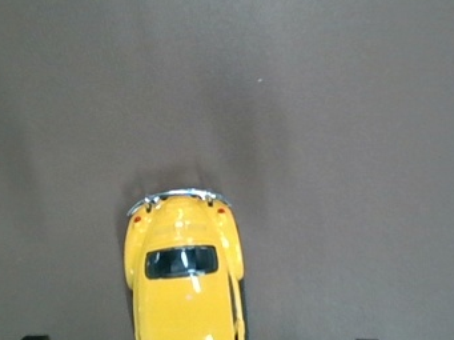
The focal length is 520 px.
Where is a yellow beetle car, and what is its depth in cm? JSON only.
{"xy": [183, 262], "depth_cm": 19.2}
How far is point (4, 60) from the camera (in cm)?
20.4
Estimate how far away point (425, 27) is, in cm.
21.6
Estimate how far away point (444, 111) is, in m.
0.220
